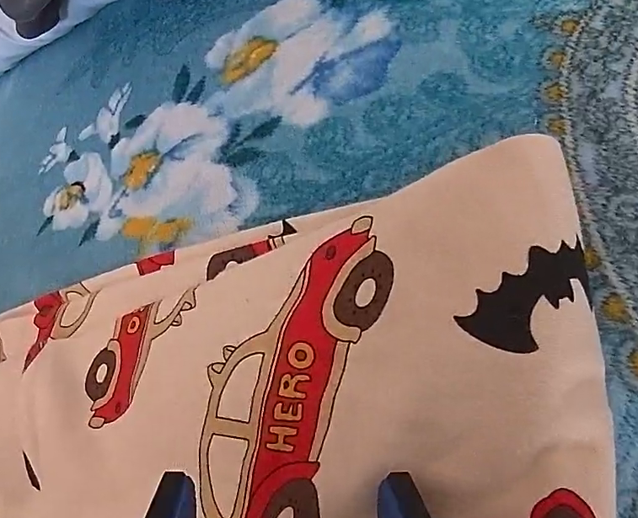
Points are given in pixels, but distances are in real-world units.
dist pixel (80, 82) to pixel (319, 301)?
26.3 cm.
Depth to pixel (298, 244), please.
17.3 cm.
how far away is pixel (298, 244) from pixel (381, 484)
8.7 cm.
